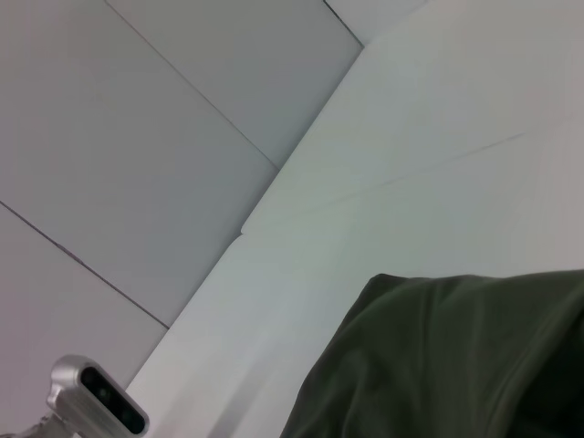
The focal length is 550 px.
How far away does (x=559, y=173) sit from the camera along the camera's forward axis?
445mm

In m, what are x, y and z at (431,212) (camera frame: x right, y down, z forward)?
(0.134, -0.009, 0.555)

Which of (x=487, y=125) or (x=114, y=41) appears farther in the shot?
(x=114, y=41)

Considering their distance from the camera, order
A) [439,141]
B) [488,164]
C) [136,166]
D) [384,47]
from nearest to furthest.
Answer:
1. [488,164]
2. [439,141]
3. [136,166]
4. [384,47]

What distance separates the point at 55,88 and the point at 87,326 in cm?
38.7

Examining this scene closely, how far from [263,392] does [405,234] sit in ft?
0.704

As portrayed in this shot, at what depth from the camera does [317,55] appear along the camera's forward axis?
1225mm

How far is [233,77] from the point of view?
3.604ft

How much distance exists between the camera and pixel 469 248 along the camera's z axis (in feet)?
1.532

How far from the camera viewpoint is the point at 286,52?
1.179m

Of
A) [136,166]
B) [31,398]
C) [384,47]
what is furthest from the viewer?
[384,47]

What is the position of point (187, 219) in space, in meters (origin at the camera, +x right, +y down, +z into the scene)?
(-0.197, -0.003, 0.995)

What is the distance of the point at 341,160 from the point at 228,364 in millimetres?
374

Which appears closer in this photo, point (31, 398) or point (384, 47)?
point (31, 398)

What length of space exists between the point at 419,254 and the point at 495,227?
8.1 cm

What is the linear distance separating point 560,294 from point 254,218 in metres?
0.774

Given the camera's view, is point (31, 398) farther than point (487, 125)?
Yes

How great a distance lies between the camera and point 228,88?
108.9 centimetres

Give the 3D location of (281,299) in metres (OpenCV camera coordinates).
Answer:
(-0.019, 0.097, 0.680)

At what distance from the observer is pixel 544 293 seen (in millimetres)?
278

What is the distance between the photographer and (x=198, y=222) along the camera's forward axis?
3.305 ft

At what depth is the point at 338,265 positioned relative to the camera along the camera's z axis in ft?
2.059

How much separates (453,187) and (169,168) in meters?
0.588
